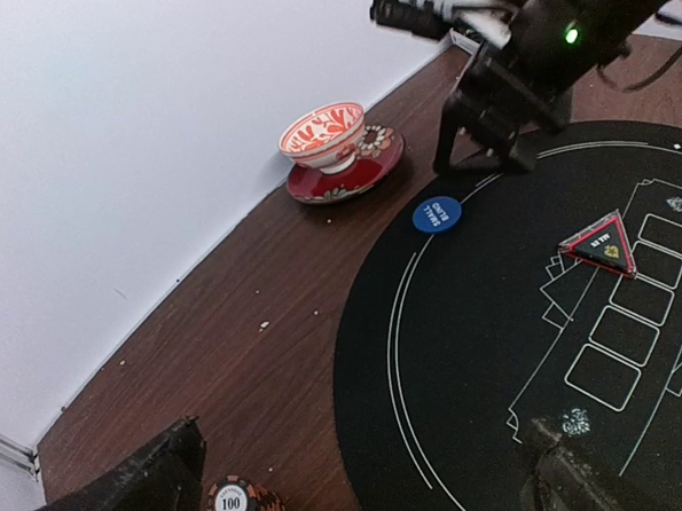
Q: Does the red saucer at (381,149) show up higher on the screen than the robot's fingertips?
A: yes
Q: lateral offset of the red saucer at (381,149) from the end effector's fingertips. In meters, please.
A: right 0.025 m
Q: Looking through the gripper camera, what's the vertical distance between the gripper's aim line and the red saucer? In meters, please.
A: up 0.003 m
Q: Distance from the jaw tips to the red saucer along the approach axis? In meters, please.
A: 0.425 m
